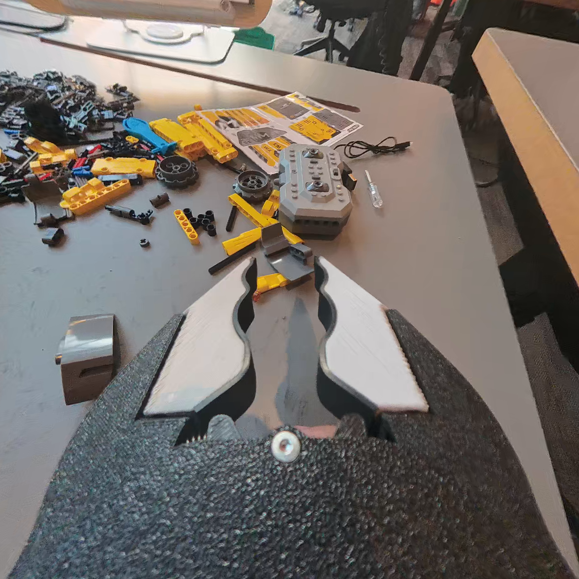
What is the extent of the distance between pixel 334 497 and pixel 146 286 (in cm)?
19.2

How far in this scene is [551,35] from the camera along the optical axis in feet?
3.780

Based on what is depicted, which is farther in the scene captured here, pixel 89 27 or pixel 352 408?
pixel 89 27

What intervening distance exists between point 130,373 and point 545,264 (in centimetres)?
33.4

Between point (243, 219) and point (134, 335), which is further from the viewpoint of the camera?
point (243, 219)

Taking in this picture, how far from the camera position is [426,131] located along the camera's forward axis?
367 millimetres

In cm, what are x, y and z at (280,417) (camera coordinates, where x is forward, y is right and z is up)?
(15.6, -0.6, -7.8)

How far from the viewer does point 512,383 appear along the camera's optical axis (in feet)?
0.596

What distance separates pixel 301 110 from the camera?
36.0 cm

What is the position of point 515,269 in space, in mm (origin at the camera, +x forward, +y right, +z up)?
(300, 268, 25)

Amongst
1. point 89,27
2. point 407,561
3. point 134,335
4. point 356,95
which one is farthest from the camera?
point 89,27

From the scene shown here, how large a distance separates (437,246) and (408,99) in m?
0.331

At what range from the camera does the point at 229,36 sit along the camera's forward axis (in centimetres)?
47.5

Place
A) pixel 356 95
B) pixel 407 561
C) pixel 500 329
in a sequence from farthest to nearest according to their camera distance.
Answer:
pixel 356 95, pixel 500 329, pixel 407 561

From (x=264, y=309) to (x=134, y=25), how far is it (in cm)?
61.3

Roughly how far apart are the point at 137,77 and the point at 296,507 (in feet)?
1.720

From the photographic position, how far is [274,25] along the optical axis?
254.4 centimetres

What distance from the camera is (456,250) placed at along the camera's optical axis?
0.244 metres

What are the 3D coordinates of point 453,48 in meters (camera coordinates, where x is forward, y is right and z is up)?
(2.634, 1.730, 2.549)

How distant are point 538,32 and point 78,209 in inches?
77.79

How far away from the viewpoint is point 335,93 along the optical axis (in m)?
0.403

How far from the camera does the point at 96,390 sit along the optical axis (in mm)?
147

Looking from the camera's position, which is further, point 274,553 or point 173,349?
point 173,349
